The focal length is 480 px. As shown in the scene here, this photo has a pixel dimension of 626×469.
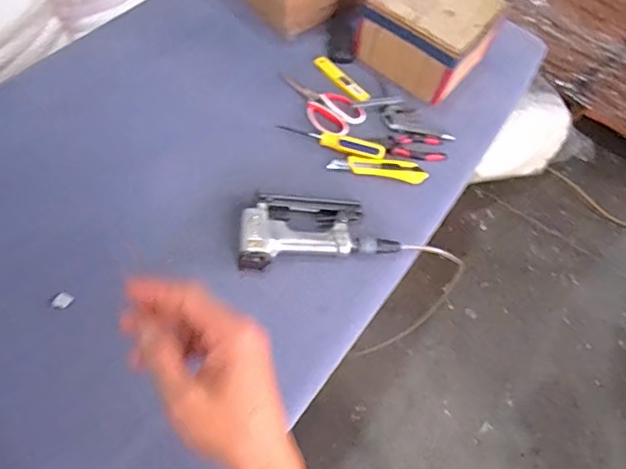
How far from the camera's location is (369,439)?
1368 mm

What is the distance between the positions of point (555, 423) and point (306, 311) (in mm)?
1116

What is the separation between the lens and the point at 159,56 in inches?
37.96

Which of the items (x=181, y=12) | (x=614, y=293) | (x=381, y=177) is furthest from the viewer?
(x=614, y=293)

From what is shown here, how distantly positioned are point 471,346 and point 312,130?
998 mm

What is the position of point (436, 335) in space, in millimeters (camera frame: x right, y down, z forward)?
(401, 326, 1565)

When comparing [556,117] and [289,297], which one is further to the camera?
[556,117]

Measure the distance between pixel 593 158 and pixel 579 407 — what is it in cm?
98.4

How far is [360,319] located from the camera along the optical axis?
2.455ft

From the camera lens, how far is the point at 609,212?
187.0cm

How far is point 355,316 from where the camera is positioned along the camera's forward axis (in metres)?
0.743

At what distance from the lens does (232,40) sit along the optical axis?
3.287 ft

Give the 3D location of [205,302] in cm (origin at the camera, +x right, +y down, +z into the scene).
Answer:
(-6.8, 4.3, 30.5)

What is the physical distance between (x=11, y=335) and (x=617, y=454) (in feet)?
5.212

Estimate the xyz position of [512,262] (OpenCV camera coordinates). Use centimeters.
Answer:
(71.2, 10.0, 172.4)

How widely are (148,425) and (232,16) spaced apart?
0.836m

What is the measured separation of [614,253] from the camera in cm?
174.9

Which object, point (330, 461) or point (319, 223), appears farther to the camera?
point (330, 461)

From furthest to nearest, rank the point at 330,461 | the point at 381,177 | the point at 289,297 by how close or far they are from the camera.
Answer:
the point at 330,461, the point at 381,177, the point at 289,297

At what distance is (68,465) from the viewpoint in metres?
0.598

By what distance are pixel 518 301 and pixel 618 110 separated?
3.041 ft

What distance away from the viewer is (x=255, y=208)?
765 millimetres

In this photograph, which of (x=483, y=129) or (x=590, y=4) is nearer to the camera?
(x=483, y=129)
